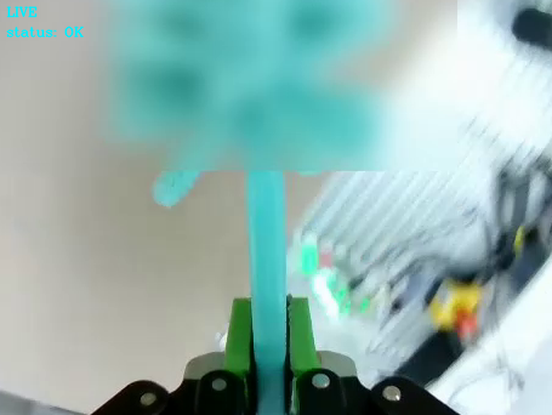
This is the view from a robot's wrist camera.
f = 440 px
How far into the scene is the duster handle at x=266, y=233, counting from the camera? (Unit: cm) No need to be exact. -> Approx. 11 centimeters
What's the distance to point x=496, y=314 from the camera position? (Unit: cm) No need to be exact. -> Approx. 73 centimeters
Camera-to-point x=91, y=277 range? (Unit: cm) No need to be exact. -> Approx. 41 centimeters
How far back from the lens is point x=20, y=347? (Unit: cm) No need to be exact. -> Approx. 44 centimeters
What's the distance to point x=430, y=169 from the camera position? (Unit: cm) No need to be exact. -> Approx. 63 centimeters
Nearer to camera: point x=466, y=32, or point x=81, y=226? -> Point x=81, y=226
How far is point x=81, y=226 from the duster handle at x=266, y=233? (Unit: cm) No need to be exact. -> Approx. 32 centimeters
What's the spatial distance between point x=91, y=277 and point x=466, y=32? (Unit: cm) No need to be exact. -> Approx. 56 centimeters
